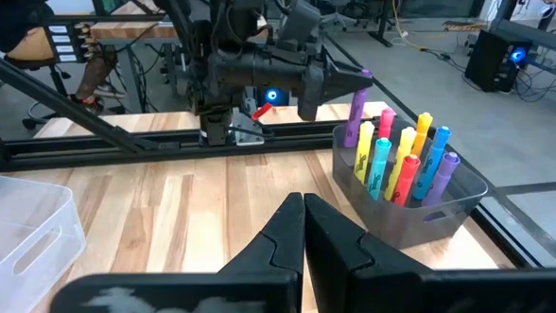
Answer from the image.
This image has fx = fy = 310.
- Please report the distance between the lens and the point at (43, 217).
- Somewhere near 40.0 cm.
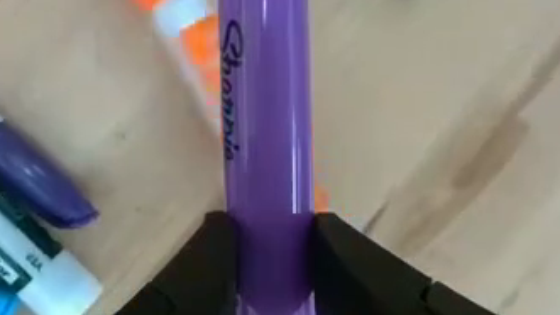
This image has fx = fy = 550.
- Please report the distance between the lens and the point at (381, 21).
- Somewhere near 17.8 cm.
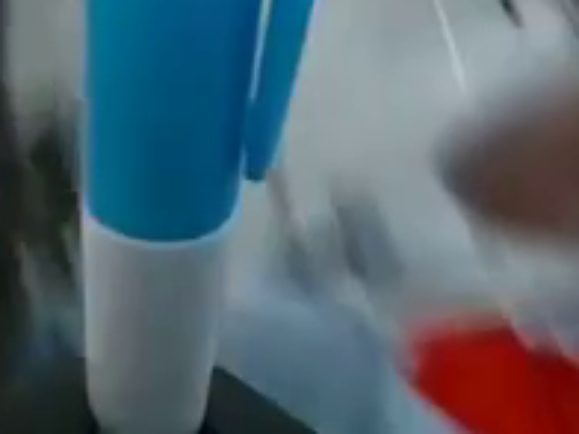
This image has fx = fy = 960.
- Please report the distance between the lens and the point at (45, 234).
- Somewhere near 32.6 cm.
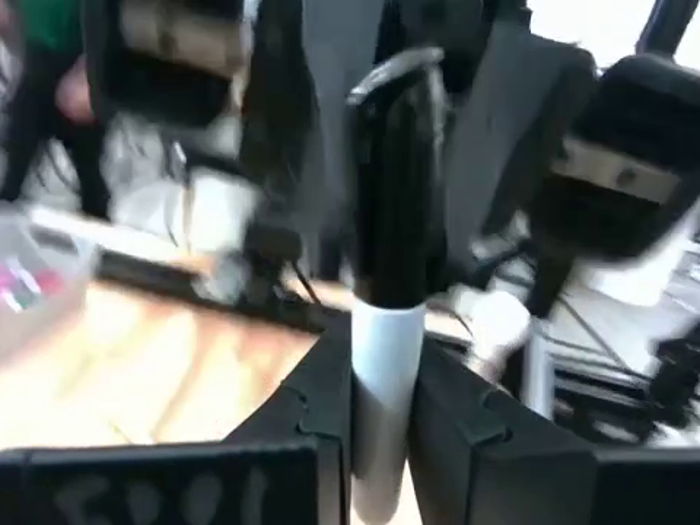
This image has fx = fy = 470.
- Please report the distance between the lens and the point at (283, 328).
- Somewhere near 63.3 cm.
